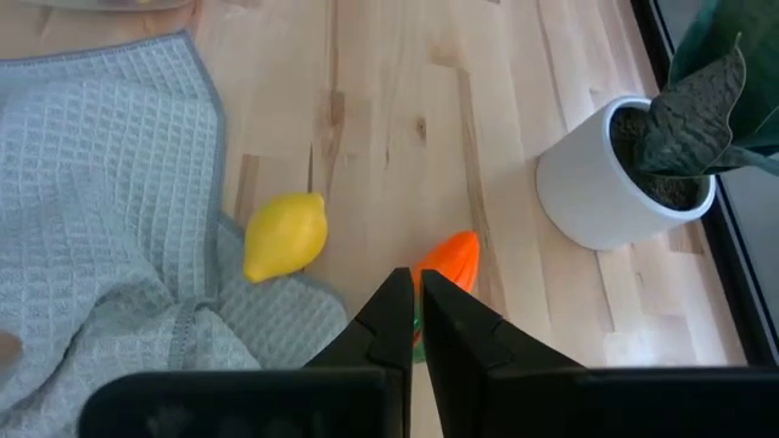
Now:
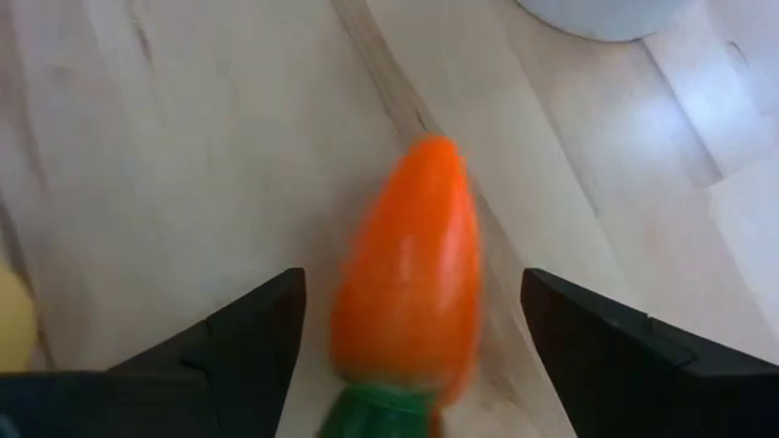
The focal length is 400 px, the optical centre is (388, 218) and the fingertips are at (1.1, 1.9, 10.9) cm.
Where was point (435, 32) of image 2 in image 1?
[505, 206]
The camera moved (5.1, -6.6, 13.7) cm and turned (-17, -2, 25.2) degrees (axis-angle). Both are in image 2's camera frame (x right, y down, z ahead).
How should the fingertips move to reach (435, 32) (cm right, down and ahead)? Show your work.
Match in image 1: (505, 206)
Lens distortion: small
Without the rotation = (505, 206) rotated by (17, 2, -25.2) degrees = (484, 28)
Disparity in x = 484 - 435 = 49 px
Pixels from centre = 484 - 388 = 96 px
Depth = (focal length × move right - pixels from centre × move ahead) / disparity = (400 × 5.1 - 96 × 13.7) / 49 = (2040 - 1315.2) / 49 = 724.8 / 49 = 14.8 cm
Right of the camera = (x - centre x) × depth / focal length = (435 - 388) × 14.8 / 400 = 1.7 cm
Down from the camera = (y - centre y) × depth / focal length = (32 - 218) × 14.8 / 400 = -6.9 cm
From the fingertips = (right, down, depth) - fingertips = (1.7, -6.9, 14.8) - (1.1, 1.9, 10.9) = (0.6, -8.8, 3.9) cm
Would the fingertips close on that exact spot? no
